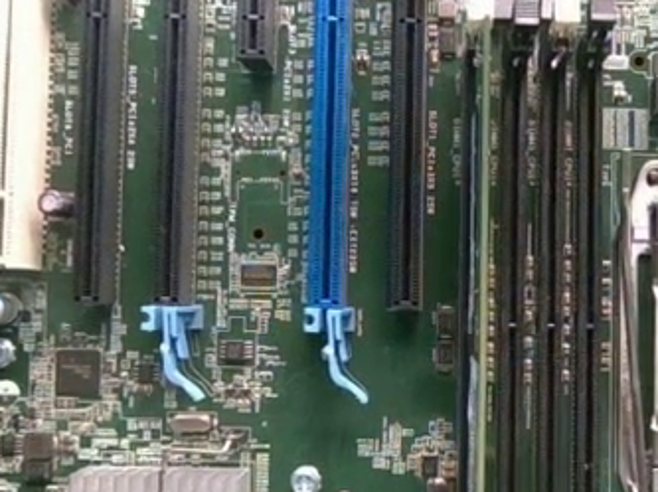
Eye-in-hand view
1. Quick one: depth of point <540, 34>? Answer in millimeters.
202
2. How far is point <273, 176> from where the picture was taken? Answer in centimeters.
21.7
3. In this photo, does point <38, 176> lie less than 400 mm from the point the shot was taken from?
Yes.
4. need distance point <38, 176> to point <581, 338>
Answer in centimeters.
15.1
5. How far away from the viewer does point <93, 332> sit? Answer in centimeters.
21.9
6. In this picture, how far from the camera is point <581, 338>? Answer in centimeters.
20.0
